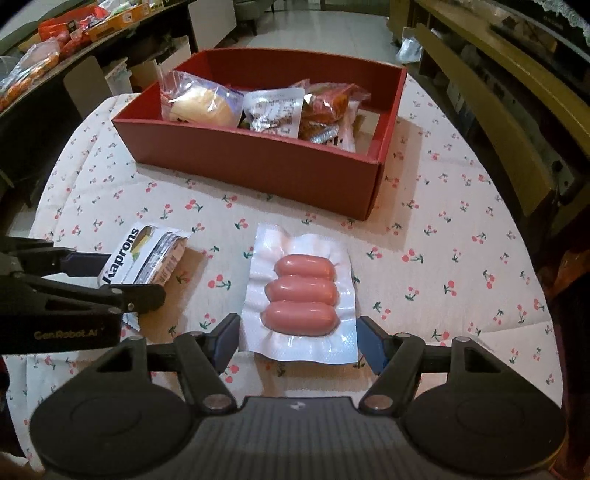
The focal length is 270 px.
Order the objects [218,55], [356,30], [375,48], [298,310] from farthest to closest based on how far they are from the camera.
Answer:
[356,30]
[375,48]
[218,55]
[298,310]

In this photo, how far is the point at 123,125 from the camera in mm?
227

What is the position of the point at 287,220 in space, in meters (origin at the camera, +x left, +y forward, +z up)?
(0.008, 0.232, 0.031)

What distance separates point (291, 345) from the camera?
140 millimetres

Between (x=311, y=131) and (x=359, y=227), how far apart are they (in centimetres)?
9.7

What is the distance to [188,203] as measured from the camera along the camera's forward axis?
24.7 cm

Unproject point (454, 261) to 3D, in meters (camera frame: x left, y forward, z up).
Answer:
(-0.134, 0.208, -0.004)

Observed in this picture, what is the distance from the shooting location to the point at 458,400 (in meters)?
0.050

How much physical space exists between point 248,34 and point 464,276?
1.811m

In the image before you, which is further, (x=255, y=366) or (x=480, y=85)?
(x=480, y=85)

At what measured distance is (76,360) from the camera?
0.568 ft

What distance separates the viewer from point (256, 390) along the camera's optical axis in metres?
0.170

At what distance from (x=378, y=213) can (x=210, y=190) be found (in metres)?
0.158

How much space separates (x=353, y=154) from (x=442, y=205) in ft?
0.402

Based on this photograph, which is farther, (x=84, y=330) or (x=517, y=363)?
(x=517, y=363)

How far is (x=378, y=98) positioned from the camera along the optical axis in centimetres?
28.5

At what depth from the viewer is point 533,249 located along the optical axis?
25.7cm

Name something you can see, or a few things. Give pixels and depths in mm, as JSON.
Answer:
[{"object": "wafer pack", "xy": [143, 258], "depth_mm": 181}, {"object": "red box", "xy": [258, 162], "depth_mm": 210}]
